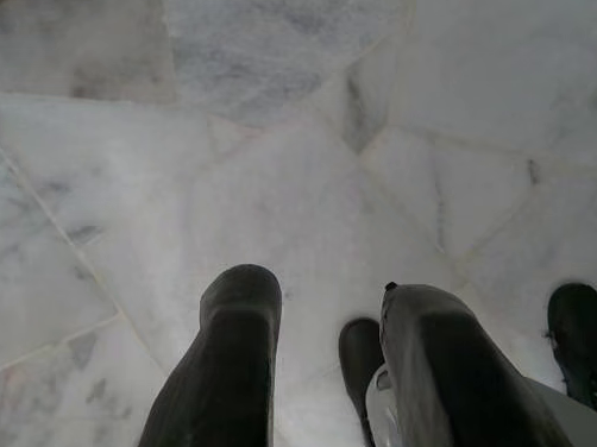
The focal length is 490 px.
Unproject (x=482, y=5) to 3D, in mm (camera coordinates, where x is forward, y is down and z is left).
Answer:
(626, -278, -234)

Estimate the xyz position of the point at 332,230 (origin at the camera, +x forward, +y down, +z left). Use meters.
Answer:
(0.626, 0.009, -0.044)

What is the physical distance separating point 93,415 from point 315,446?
298 millimetres

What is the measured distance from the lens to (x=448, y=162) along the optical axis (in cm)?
62.3

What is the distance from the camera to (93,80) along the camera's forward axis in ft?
2.077

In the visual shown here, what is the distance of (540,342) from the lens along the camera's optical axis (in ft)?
2.007

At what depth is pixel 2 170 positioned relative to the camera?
0.638 m

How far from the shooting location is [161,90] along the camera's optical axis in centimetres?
63.2

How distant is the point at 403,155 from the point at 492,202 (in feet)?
0.422

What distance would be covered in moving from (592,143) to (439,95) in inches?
7.98

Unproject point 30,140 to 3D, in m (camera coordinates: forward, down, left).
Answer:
(0.637, -0.111, 0.359)

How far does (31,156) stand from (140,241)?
18.8cm

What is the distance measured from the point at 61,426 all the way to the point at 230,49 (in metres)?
0.548

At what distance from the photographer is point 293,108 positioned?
0.629 metres

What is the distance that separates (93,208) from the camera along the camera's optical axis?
2.079 ft

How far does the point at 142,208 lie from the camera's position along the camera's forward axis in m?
0.632

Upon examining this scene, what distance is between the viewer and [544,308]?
0.613 metres

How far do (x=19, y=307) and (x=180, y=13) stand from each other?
1.462 ft
